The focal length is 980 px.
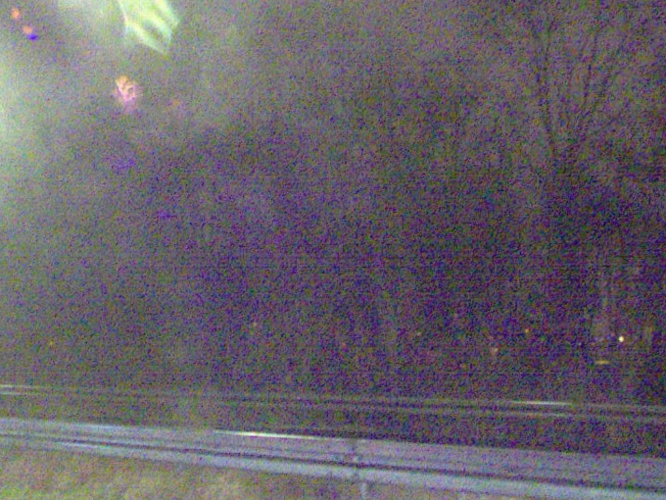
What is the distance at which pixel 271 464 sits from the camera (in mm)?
7560

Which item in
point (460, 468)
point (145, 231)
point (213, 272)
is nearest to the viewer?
point (460, 468)

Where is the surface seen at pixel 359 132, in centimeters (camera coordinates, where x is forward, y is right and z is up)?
(2393, 62, 270)

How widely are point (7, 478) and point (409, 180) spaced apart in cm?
1618

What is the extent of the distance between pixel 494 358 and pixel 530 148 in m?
22.6

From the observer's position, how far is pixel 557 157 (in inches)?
1661

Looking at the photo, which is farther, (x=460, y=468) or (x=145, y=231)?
(x=145, y=231)

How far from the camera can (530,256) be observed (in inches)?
1555

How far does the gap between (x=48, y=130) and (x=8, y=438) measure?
101 feet

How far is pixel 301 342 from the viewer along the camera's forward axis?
28.8 metres

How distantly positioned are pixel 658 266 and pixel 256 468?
33.1 meters

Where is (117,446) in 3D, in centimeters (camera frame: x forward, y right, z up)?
(865, -196, -173)

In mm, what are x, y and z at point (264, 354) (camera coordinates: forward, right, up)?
(27245, -1934, -2841)

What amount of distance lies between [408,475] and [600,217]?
4377 cm

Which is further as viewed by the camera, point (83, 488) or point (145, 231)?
point (145, 231)

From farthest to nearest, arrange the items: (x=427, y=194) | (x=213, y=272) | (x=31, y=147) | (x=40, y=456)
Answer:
(x=213, y=272), (x=31, y=147), (x=427, y=194), (x=40, y=456)

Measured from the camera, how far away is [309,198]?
25.1 metres

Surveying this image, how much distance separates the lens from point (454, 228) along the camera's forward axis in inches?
1003

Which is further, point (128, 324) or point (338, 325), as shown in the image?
point (128, 324)

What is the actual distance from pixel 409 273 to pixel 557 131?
68.0 ft

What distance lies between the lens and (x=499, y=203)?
2643 centimetres

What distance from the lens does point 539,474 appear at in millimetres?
6282

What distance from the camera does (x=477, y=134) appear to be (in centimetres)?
2477
